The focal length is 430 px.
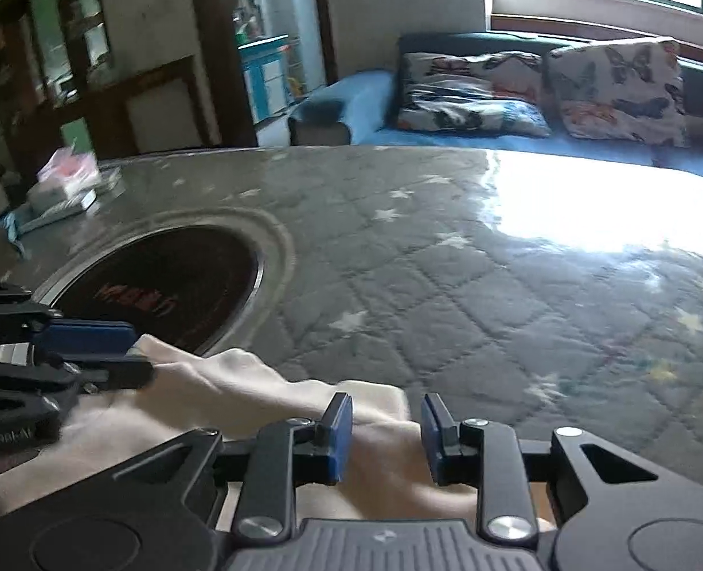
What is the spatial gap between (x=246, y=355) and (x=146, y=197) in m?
0.410

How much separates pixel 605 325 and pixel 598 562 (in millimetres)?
236

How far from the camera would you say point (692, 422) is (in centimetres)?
16.6

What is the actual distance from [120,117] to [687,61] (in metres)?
3.378

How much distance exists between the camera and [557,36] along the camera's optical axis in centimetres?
165.7

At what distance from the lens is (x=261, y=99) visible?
3113mm

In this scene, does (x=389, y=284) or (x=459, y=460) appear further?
(x=389, y=284)

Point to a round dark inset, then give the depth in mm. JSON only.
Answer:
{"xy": [166, 293], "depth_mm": 336}

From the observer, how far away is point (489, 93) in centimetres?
155.4

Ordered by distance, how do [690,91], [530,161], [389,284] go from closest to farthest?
1. [389,284]
2. [530,161]
3. [690,91]

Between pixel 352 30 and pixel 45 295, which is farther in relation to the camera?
pixel 352 30

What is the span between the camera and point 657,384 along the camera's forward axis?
191 millimetres

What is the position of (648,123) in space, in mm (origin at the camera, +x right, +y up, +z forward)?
(1207, 689, 1352)

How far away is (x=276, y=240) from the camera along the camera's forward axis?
374mm

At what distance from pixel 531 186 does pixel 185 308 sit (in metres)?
0.343

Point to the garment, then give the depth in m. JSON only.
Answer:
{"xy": [247, 384], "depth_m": 0.192}

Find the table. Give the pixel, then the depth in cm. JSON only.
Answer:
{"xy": [499, 304], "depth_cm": 26.7}

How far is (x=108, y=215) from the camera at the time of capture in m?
0.507

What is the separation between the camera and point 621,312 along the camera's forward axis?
0.242 m

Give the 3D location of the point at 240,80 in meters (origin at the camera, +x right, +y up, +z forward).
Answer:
(-0.728, 1.312, 2.453)
